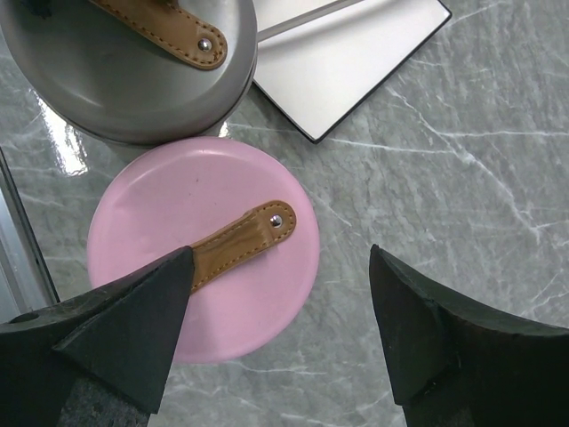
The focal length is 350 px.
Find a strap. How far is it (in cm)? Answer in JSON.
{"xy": [241, 243], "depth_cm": 15.2}
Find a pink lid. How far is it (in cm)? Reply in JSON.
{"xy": [177, 205], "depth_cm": 15.2}
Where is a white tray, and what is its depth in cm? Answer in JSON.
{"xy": [346, 53], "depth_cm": 34.1}
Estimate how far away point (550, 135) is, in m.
0.440
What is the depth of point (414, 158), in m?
0.380
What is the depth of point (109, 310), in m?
0.084
